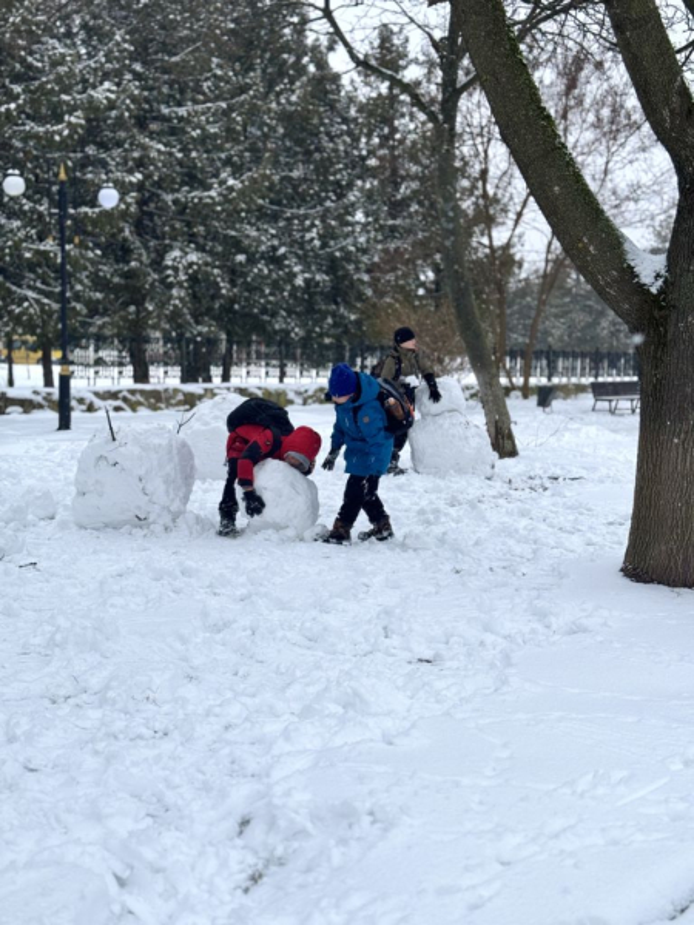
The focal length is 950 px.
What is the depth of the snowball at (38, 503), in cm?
857.0
